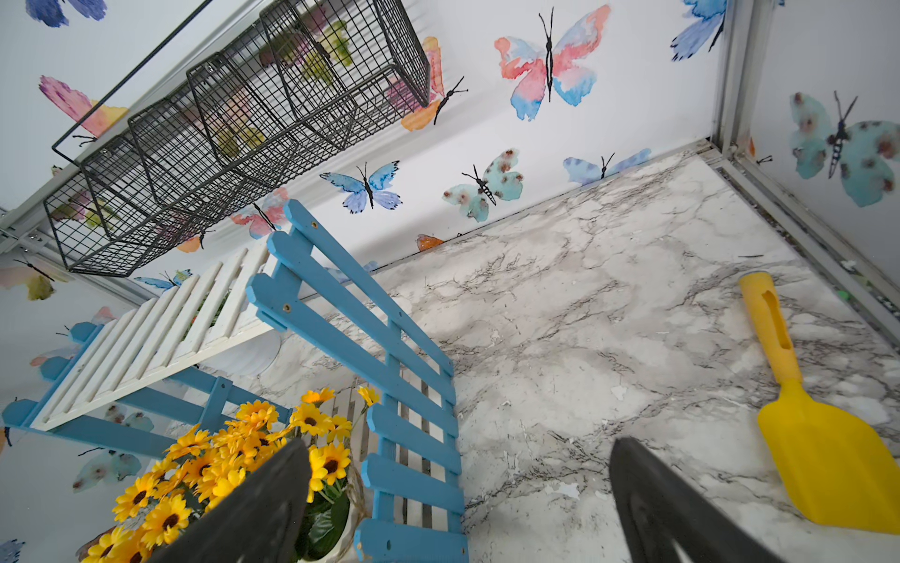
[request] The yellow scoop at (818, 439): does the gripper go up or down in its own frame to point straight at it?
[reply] down
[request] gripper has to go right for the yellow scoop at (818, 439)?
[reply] yes
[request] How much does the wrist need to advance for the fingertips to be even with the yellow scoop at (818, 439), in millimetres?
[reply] 108 mm
